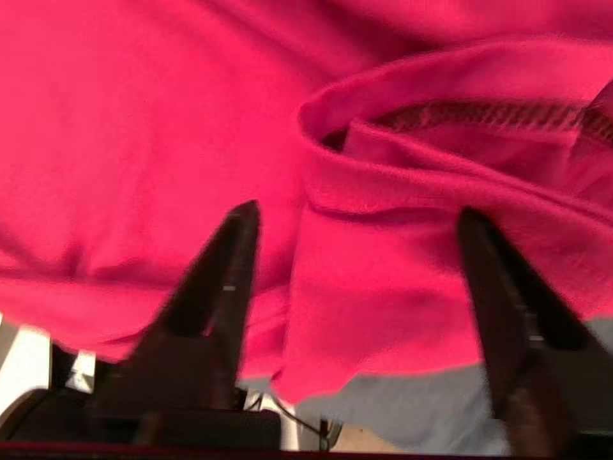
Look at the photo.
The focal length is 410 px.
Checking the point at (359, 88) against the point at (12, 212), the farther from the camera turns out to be the point at (12, 212).
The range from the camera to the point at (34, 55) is 0.132 metres.
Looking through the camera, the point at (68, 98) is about 0.131 metres away.
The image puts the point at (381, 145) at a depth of 0.118 metres.
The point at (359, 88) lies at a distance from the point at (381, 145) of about 0.017 metres.
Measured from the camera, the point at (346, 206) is 0.124 metres away.
